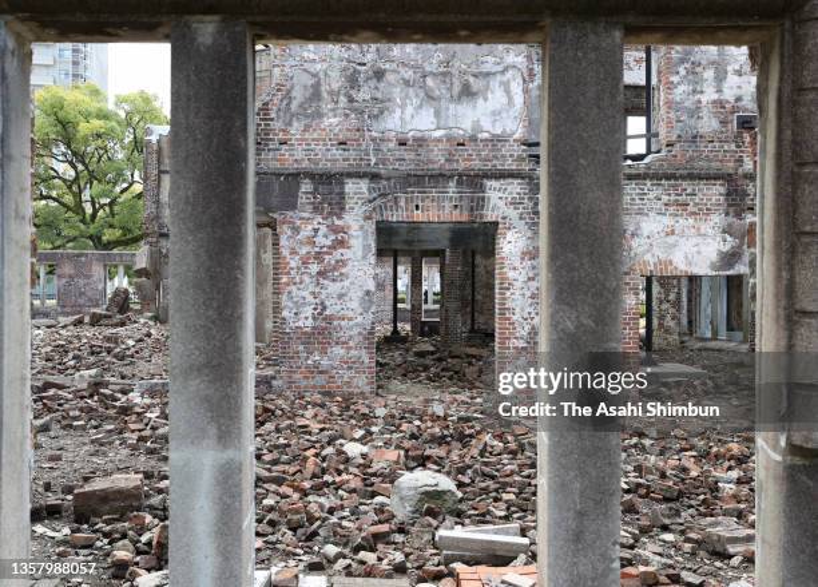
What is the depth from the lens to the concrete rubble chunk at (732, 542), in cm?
494.9
